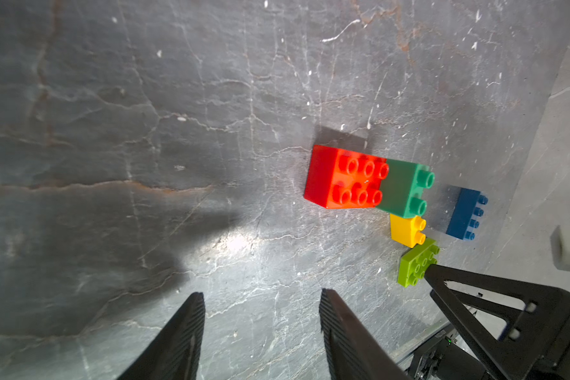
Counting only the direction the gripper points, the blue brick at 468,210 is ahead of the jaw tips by 18cm.
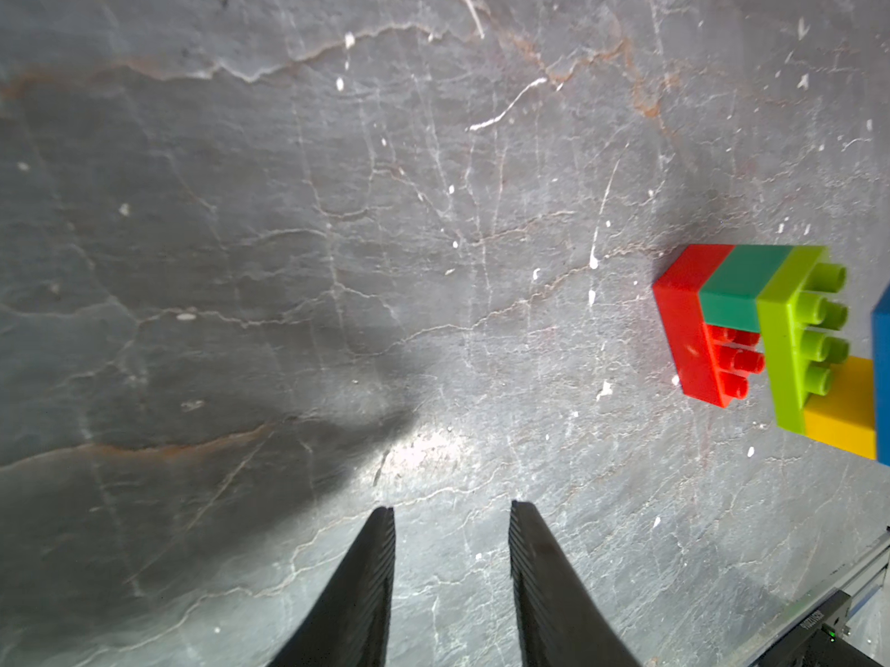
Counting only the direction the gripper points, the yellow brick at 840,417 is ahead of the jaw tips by 4cm.
